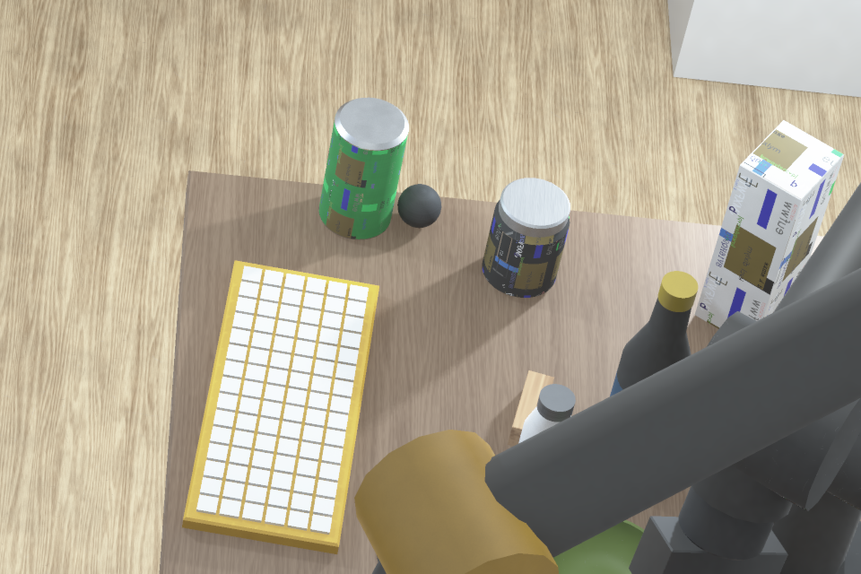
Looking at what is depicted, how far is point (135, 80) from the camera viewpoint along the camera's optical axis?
4.02 meters

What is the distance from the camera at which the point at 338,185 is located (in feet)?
9.73

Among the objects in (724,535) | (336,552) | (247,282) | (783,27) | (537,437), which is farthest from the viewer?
(783,27)

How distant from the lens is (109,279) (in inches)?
149.17

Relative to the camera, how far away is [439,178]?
397.8 centimetres

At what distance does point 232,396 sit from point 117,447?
2.649 feet

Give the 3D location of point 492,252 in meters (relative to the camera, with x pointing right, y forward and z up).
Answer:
(0.055, 2.966, 0.031)

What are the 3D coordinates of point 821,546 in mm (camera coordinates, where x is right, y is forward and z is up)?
(320, 2736, -212)

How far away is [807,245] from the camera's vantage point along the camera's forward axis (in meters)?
2.96

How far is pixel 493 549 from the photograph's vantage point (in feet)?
6.11

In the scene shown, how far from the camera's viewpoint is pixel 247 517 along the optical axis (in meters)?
2.75

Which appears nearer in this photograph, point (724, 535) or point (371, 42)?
point (724, 535)

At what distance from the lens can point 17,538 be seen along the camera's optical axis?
3517 millimetres

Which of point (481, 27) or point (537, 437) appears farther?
point (481, 27)

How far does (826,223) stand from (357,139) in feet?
4.03

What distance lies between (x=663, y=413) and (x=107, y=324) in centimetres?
190.2

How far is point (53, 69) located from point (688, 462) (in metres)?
2.21
